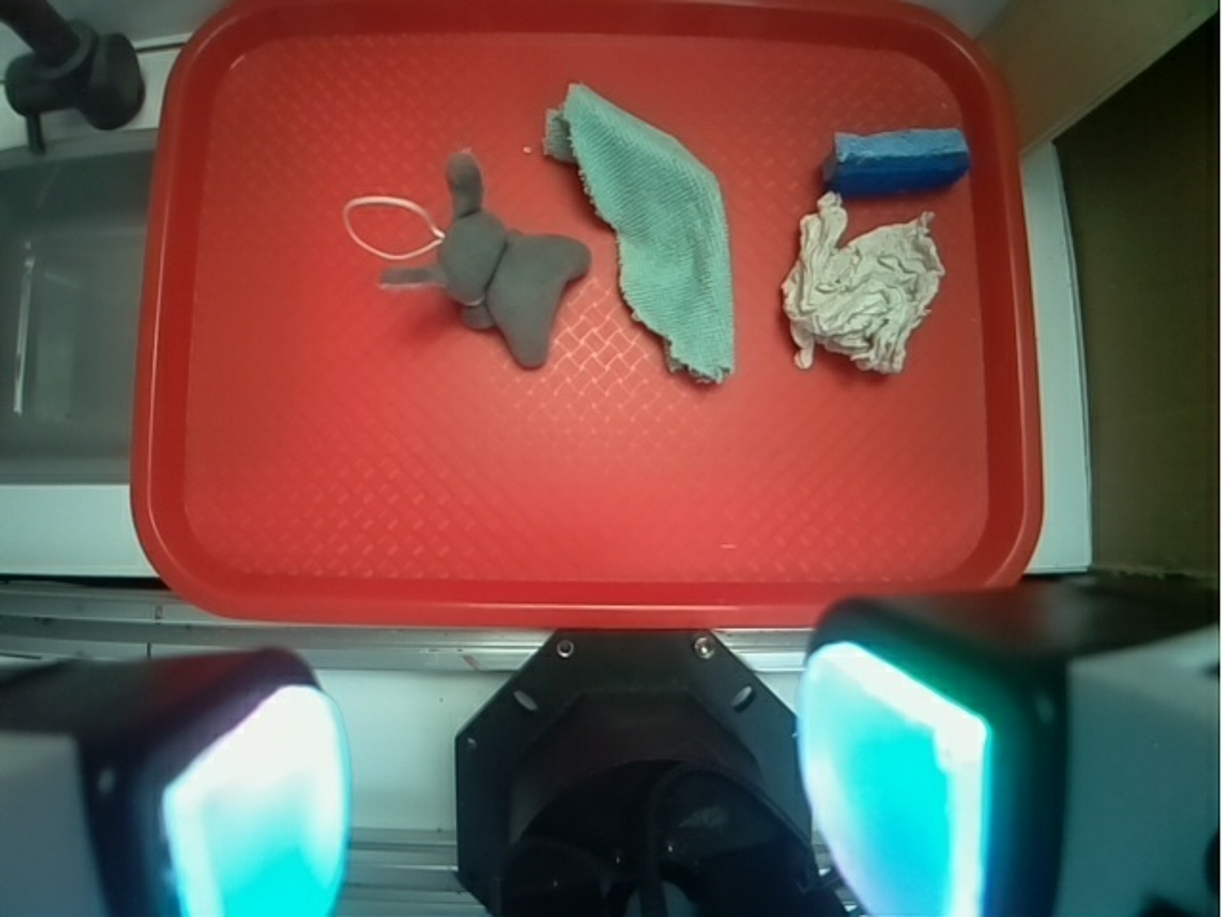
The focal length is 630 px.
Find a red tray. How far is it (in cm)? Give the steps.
Pixel: (342, 516)
Edges: (142, 313), (1030, 313)
Size in the image = 1030 − 142 = 888 px
Actual size ≈ 42.0 cm
Distance = focal length × actual size ÷ size in the image = 630 × 42.0 ÷ 888 = 29.8 cm
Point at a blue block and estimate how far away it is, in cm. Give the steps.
Pixel: (898, 159)
Edges: (895, 132), (899, 191)
Size in the image = √((899 − 895)² + (191 − 132)²) = 59 px
Actual size ≈ 2.7 cm
Distance = focal length × actual size ÷ size in the image = 630 × 2.7 ÷ 59 = 28.8 cm
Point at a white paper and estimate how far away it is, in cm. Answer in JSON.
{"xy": [865, 285], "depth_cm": 28.4}
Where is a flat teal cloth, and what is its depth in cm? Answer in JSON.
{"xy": [663, 224], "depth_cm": 28.1}
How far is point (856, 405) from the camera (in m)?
0.30
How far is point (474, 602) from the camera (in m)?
0.28
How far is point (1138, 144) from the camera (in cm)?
26.7
